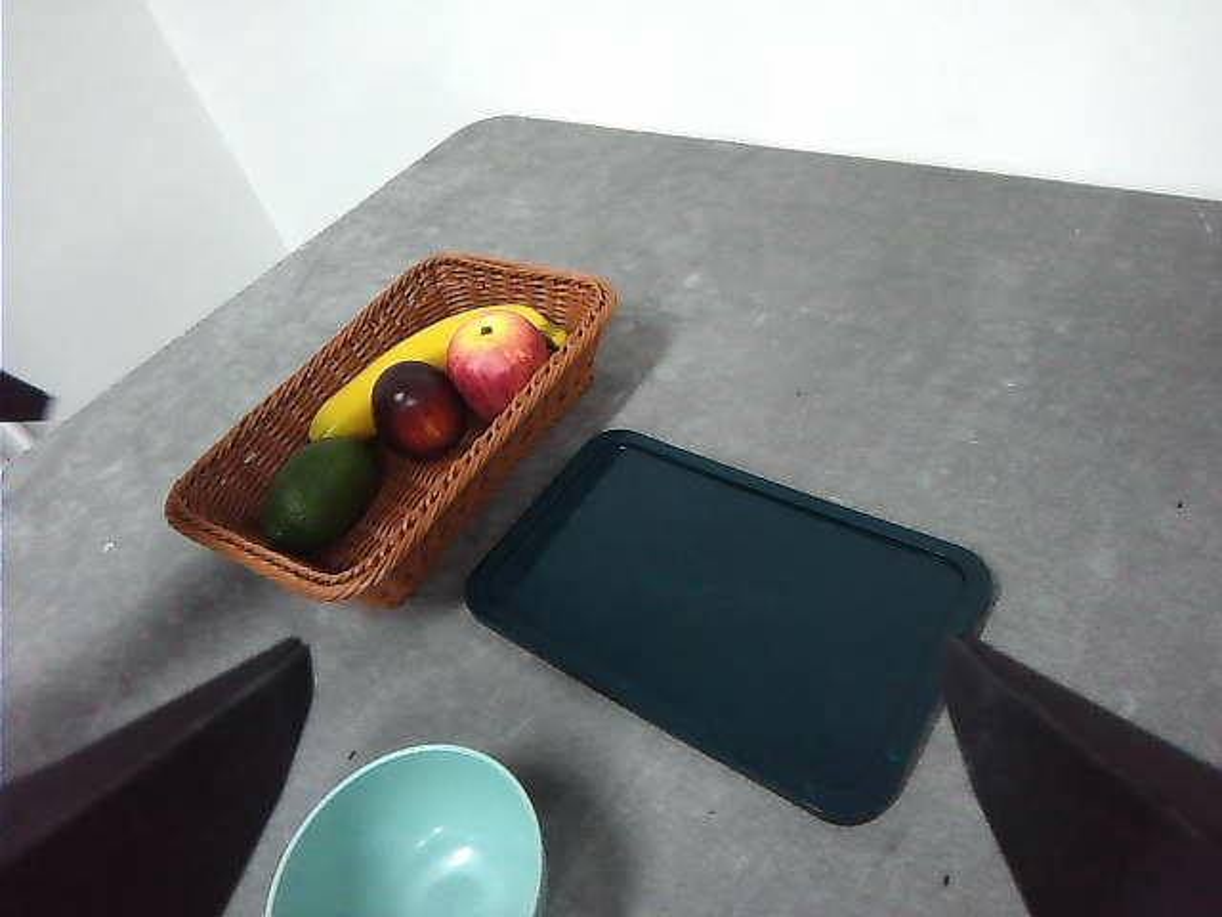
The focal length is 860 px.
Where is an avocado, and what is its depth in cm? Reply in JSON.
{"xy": [321, 488], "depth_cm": 55.5}
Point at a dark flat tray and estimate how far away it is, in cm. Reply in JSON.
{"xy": [726, 610], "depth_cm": 47.9}
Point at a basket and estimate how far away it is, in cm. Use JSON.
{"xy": [394, 570], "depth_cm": 49.2}
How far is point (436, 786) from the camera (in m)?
0.400
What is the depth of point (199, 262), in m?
1.256
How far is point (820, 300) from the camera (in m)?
0.659
